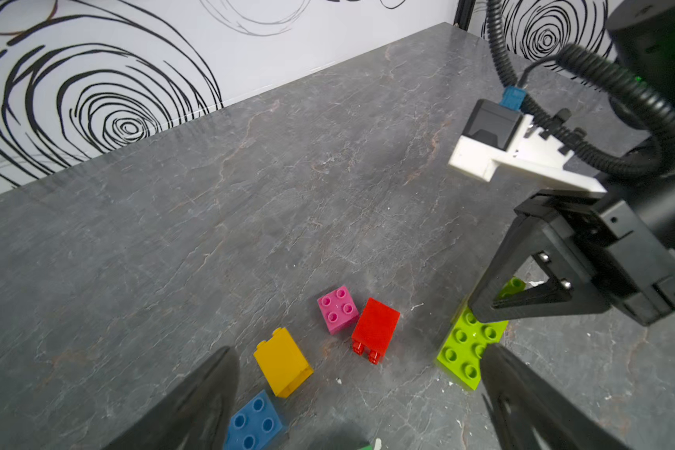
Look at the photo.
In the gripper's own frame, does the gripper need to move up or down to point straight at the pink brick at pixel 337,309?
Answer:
Down.
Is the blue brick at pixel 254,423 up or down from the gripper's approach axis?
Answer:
Down.
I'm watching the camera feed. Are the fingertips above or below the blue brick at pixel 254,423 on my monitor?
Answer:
Above.
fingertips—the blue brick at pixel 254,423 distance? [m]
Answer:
Approximately 0.173 m.
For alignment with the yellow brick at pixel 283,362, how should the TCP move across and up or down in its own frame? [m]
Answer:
0.063 m to the left; 0.115 m down.
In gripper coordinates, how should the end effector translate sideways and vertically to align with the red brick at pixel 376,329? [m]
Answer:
0.017 m to the right; 0.103 m down.
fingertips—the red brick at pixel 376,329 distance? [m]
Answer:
Approximately 0.148 m.
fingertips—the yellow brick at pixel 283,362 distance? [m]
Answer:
Approximately 0.155 m.
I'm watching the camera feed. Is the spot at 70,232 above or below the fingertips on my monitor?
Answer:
Above.
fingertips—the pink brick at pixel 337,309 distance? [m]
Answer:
Approximately 0.168 m.
